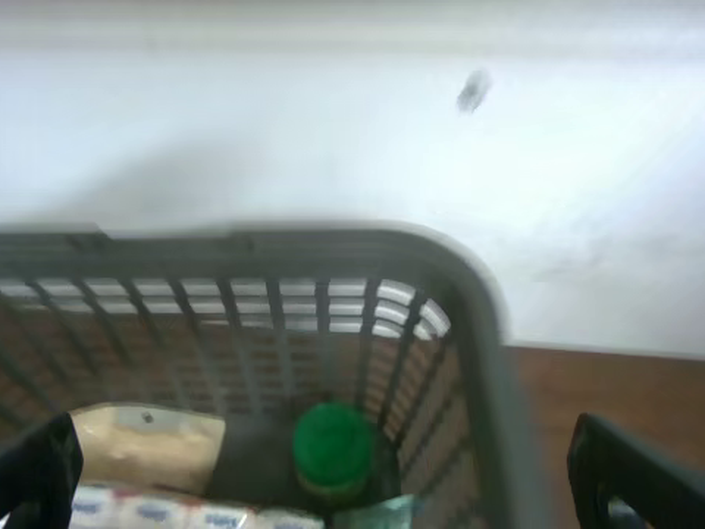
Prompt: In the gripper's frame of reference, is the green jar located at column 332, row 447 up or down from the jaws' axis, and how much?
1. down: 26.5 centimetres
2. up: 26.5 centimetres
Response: 1

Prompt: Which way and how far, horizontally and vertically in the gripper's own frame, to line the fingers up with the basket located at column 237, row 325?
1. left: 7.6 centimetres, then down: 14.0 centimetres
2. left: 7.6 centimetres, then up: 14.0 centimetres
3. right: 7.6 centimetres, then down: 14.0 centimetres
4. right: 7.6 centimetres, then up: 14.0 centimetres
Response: 1

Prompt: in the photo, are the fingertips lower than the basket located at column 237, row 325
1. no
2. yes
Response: 2

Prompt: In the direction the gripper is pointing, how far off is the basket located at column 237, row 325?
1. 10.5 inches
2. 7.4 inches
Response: 1

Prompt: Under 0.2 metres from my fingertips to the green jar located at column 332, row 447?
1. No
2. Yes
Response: 1

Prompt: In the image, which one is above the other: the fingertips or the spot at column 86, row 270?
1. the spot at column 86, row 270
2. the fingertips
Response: 1

